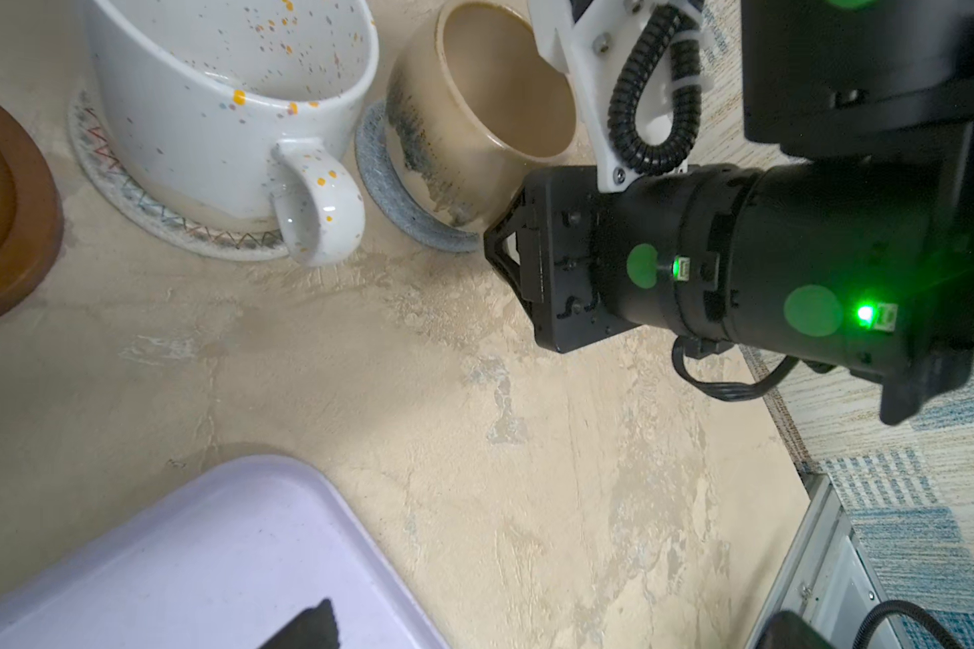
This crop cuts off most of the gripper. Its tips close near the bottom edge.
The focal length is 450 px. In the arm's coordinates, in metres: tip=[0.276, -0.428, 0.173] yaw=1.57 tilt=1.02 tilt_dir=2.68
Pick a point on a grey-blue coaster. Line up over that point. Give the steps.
Grey-blue coaster: pixel (390, 194)
Where the gripper would land: (350, 610)
Error right in the picture ≈ -0.014 m, after correcting for the viewing angle (in raw pixels, the point is right of the landing spot)
Error up in the picture ≈ 0.216 m
Picture right, in the arm's axes = (cos(yaw), sin(yaw)) = (cos(1.57), sin(1.57)) = (0.001, 1.000)
Picture up, in the arm's axes = (-sin(yaw), cos(yaw)) = (-1.000, 0.001)
Move = error right * picture right + error up * picture up = -0.014 * (0.001, 1.000) + 0.216 * (-1.000, 0.001) = (-0.216, -0.014) m
New position = tip + move = (0.276, -0.428) + (-0.216, -0.014) = (0.060, -0.442) m
Distance to move = sqrt((-0.216)^2 + (-0.014)^2) = 0.216 m
Lined up already (within 0.02 m)? 0.216 >= 0.02, so no
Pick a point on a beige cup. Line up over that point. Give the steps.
Beige cup: pixel (478, 141)
Where the gripper would land: (350, 610)
Error right in the picture ≈ 0.005 m
Error up in the picture ≈ 0.195 m
Picture right, in the arm's axes = (cos(yaw), sin(yaw)) = (cos(1.57), sin(1.57)) = (0.001, 1.000)
Picture up, in the arm's axes = (-sin(yaw), cos(yaw)) = (-1.000, 0.001)
Move = error right * picture right + error up * picture up = 0.005 * (0.001, 1.000) + 0.195 * (-1.000, 0.001) = (-0.195, 0.005) m
New position = tip + move = (0.276, -0.428) + (-0.195, 0.005) = (0.081, -0.423) m
Distance to move = sqrt((-0.195)^2 + 0.005^2) = 0.195 m
Lined up already (within 0.02 m)? 0.195 >= 0.02, so no
